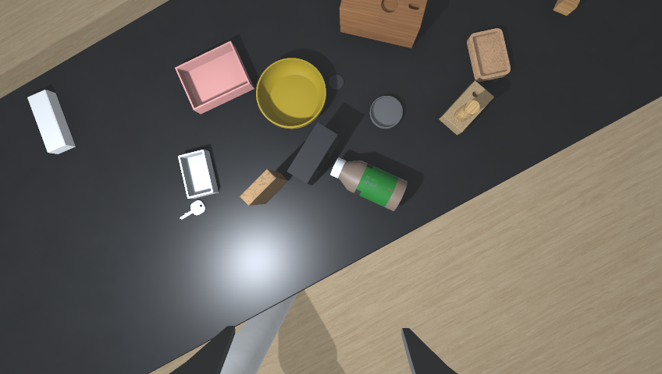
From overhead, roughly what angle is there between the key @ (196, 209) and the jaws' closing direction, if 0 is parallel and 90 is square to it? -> 32°
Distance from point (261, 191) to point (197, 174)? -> 0.16 metres
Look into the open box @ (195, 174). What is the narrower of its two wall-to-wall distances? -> 0.04 metres
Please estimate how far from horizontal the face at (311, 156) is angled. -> 0°
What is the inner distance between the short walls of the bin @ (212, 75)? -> 0.09 metres
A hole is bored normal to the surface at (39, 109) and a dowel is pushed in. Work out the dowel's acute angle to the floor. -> 90°
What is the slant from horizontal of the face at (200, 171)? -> 0°
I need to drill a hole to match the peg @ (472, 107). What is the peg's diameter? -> 0.02 metres
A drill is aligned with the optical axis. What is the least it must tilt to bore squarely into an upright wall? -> 87°
